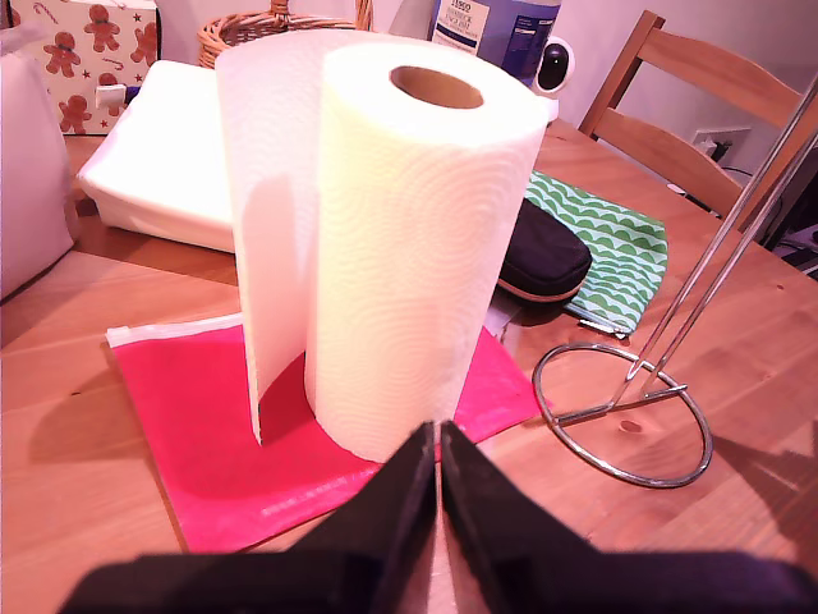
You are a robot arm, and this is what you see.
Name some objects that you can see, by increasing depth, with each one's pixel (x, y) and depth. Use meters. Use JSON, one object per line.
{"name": "white paper towel roll", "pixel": [378, 183], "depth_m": 0.222}
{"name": "white bag", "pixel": [35, 181], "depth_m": 0.371}
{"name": "metal paper towel holder", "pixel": [658, 385], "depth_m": 0.472}
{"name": "gingerbread print box", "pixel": [87, 45], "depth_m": 0.512}
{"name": "wicker basket", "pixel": [219, 35], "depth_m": 0.541}
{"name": "green patterned pouch", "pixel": [628, 248], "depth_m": 0.574}
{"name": "blue plastic container", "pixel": [511, 36], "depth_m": 0.697}
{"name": "wooden chair", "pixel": [733, 78], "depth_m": 0.834}
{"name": "white security camera", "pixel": [557, 60], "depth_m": 0.839}

